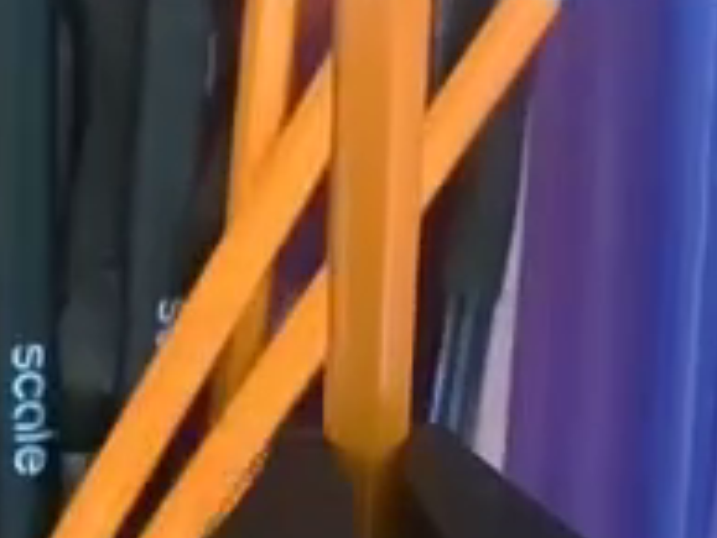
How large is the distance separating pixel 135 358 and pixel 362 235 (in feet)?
0.236

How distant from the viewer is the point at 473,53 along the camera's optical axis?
0.160 m

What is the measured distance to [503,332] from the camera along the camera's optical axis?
17.9 cm

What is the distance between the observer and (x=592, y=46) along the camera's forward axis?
17.5 cm

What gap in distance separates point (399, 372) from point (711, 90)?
88 millimetres

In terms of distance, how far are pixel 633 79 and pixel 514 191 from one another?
23 millimetres

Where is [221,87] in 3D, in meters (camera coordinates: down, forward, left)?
(-0.024, 0.161, 0.019)

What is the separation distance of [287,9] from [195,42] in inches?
0.51

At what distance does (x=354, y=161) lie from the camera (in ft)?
0.311

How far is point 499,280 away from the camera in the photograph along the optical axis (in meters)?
0.176

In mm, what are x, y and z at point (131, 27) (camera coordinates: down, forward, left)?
(-33, 160, 31)

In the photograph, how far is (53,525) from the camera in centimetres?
16.1

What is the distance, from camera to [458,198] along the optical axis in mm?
169

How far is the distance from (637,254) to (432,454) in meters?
0.085

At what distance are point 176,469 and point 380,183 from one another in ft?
0.256

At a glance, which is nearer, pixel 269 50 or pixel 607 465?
pixel 269 50

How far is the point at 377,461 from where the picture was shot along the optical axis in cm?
9.7

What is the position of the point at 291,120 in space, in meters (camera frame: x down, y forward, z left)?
(-0.020, 0.159, 0.009)

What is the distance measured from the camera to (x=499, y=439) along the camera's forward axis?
18.3 centimetres
